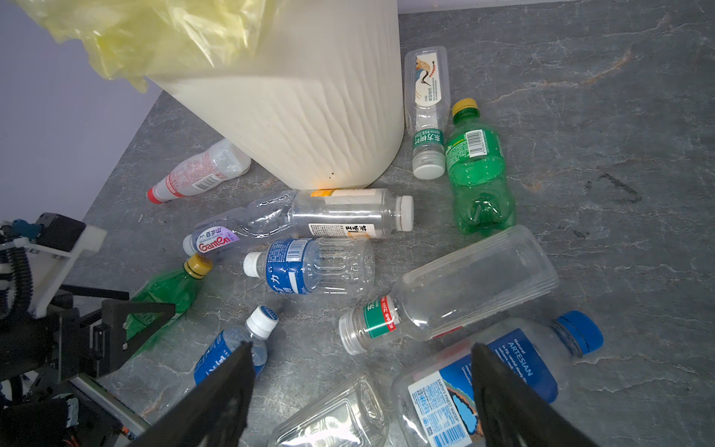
Operator question: how far should I jog the arm left/right and up/down to center on the blue-capped bottle at pixel (433, 390) in centimeters? Answer in JSON. Count left and up as positive.
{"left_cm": -6.0, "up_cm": -12.4}

How much further along its pointing direction must the tool tip go to reach the level of the blue-capped bottle at pixel (433, 390) in centimeters? Answer in JSON.
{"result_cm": 6.0}

